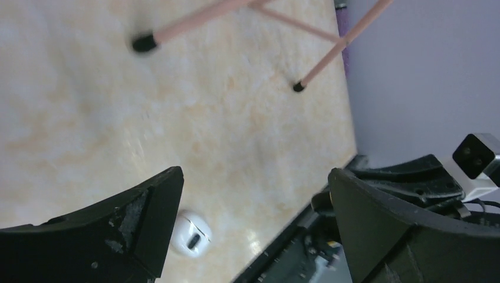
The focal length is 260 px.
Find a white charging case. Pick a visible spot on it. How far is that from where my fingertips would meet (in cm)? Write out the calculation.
Where the fingertips would meet: pixel (254, 174), depth ≈ 14.9 cm
White charging case: pixel (191, 234), depth ≈ 30.3 cm
Forward = object depth − fingertip depth = 30.3 − 14.9 = 15.4 cm
Right of the fingertips ≈ -7.4 cm
Down from the fingertips ≈ 9.1 cm
Total distance = √(forward² + right² + down²) = √(15.4² + (-7.4)² + 9.1²) = 19.4 cm
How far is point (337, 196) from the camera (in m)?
0.135
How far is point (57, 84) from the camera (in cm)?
23.0
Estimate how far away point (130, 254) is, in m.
0.088
